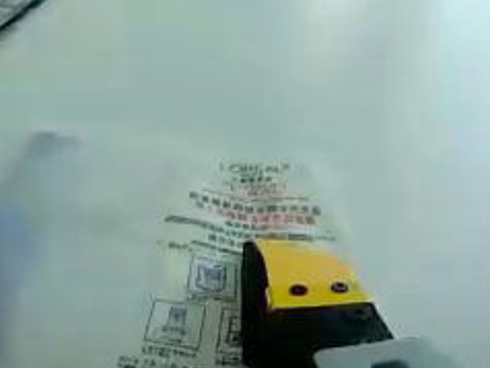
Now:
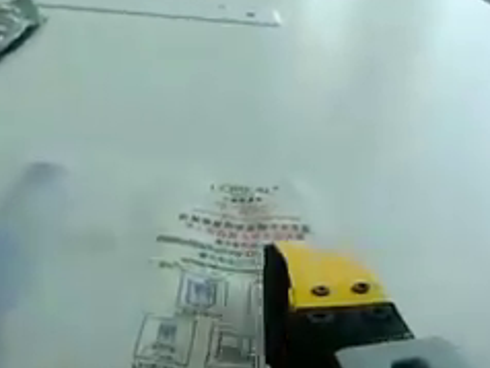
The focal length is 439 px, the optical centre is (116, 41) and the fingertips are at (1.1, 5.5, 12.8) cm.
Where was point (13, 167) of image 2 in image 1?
[33, 133]
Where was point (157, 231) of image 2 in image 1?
[166, 211]
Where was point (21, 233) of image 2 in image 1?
[33, 208]
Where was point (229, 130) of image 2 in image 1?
[244, 91]
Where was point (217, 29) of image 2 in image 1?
out of view
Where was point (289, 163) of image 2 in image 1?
[297, 137]
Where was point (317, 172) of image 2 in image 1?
[325, 145]
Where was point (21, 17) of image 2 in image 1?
out of view
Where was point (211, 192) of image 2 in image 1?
[220, 171]
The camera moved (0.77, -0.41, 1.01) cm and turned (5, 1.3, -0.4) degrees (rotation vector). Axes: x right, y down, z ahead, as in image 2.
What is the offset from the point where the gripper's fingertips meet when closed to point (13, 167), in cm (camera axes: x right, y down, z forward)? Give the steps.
In image 1: (33, 133)
Lens distortion: too large to triangulate
Estimated depth ≈ 18.0 cm
Right of the camera ≈ -4.4 cm
Down from the camera ≈ 5.5 cm
From the fingertips = (right, down, depth) − fingertips = (-4.4, 5.5, 18.0) − (1.1, 5.5, 12.8) = (-5.5, 0.0, 5.2) cm
Between the fingers? no
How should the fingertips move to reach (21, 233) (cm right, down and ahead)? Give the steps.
In image 1: (33, 208)
Lens distortion: too large to triangulate
Estimated depth ≈ 14.3 cm
Right of the camera ≈ -3.4 cm
Down from the camera ≈ 6.9 cm
From the fingertips = (right, down, depth) − fingertips = (-3.4, 6.9, 14.3) − (1.1, 5.5, 12.8) = (-4.5, 1.4, 1.5) cm
Between the fingers? no
